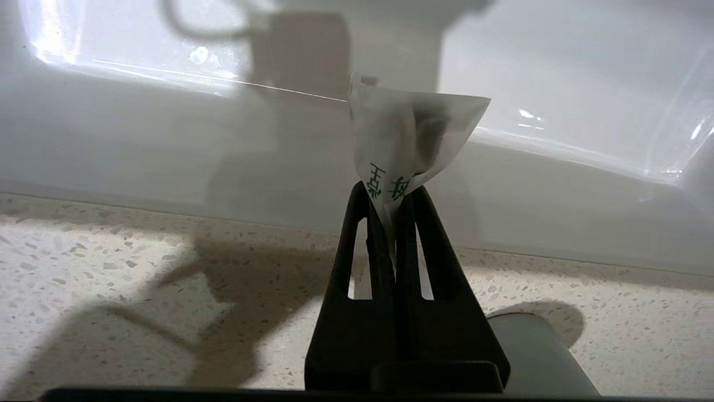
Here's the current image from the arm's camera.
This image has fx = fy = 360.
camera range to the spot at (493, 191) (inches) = 8.9
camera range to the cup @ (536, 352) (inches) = 6.7
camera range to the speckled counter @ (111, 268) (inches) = 5.6
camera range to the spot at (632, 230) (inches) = 9.3
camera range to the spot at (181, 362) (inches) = 7.2
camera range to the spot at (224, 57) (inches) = 8.7
